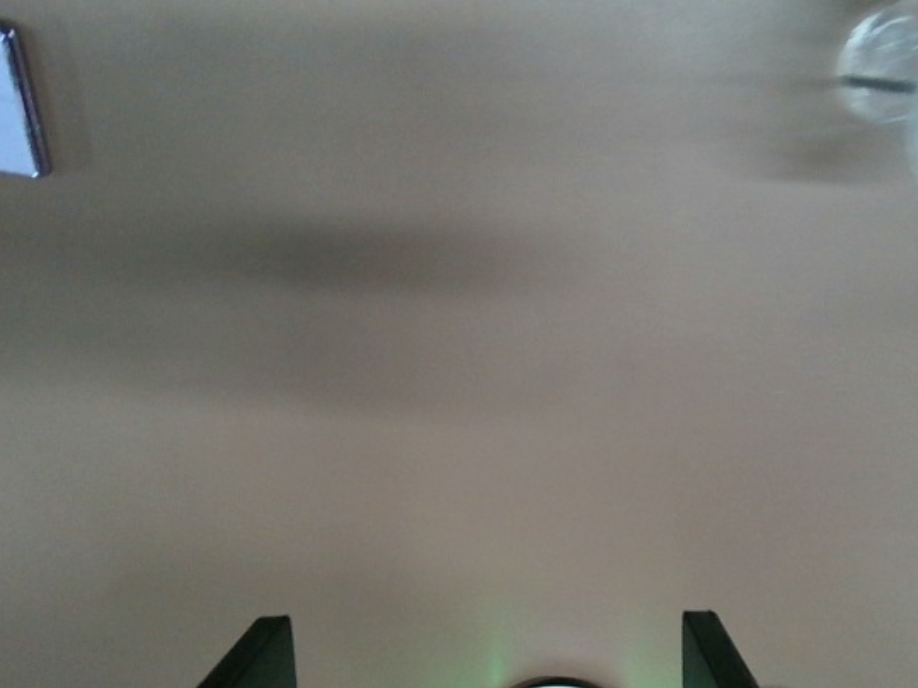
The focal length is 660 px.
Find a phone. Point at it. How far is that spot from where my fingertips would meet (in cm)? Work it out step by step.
Where the fingertips would meet: at (488, 624), depth ~ 16.4 cm
Phone: at (12, 120), depth ~ 39.7 cm
Forward = object depth - fingertip depth = 39.7 - 16.4 = 23.3 cm
Right of the fingertips ~ -30.5 cm
Down from the fingertips ~ -22.0 cm
Total distance = sqrt(forward**2 + right**2 + down**2) = sqrt(23.3**2 + (-30.5)**2 + (-22.0)**2) = 44.2 cm
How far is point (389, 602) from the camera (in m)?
0.62
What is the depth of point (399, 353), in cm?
48.0
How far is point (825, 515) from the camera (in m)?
0.53
